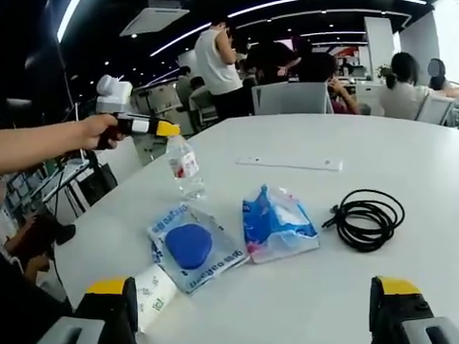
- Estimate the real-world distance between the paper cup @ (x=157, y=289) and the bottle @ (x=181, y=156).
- 0.279 m
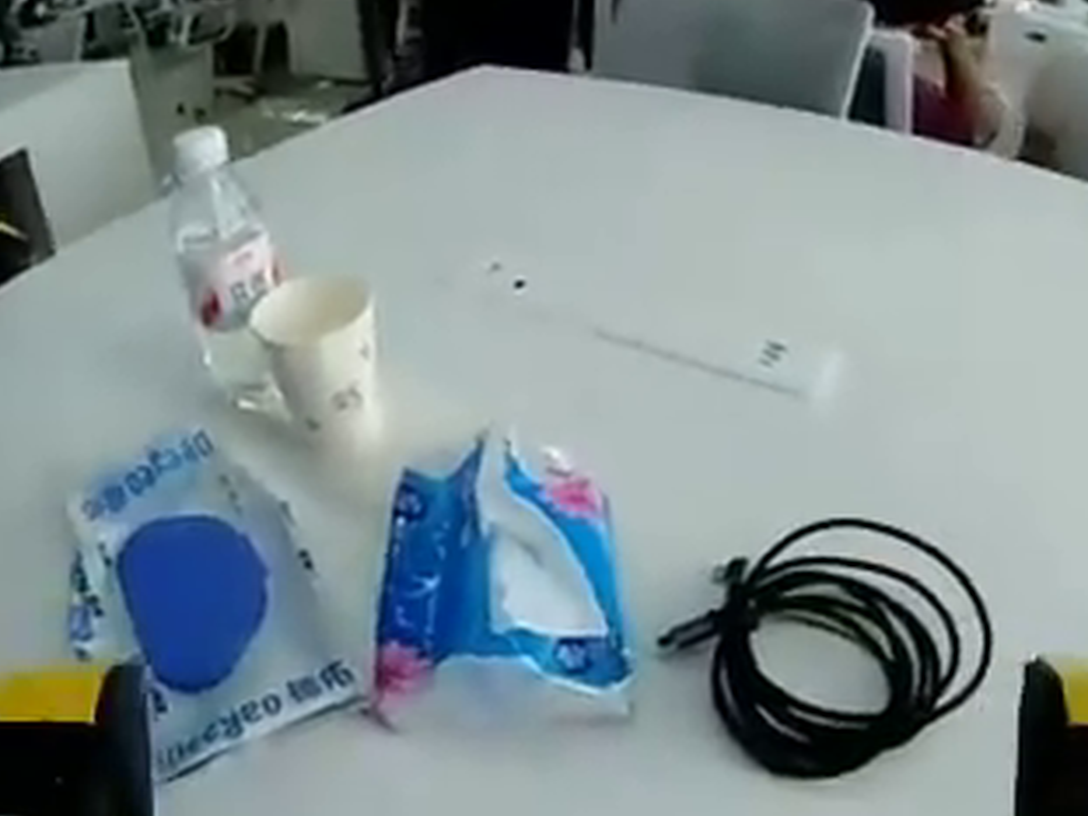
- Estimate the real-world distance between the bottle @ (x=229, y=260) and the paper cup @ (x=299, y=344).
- 0.074 m
